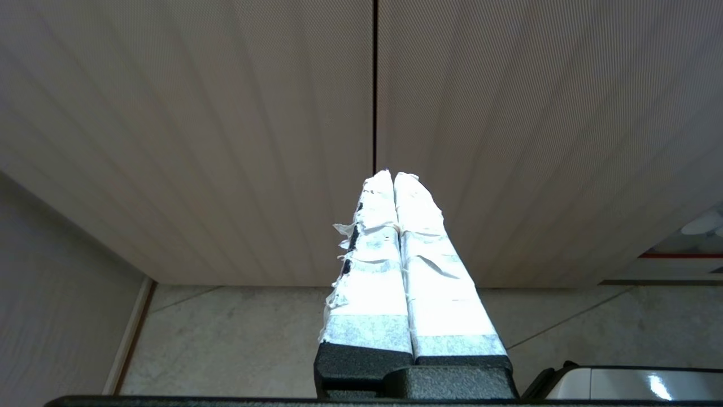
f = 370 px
Tell me whether the spot at (641, 281) is closer to the camera than the spot at (645, 46). Write 1 for yes and 0 for no. Answer: 0
Which is farther out, the spot at (334, 58) or the spot at (500, 323)? Answer: The spot at (500, 323)
What is the distance between the camera and the spot at (129, 38)? Answer: Around 0.260 m
Camera distance of the spot at (273, 60)? Answer: Around 0.272 m
Next, the distance between the spot at (129, 38) and the spot at (641, 281). Answer: Around 0.930 m
Looking at this photo, what's the depth of the spot at (156, 288)? Answer: Around 0.769 m
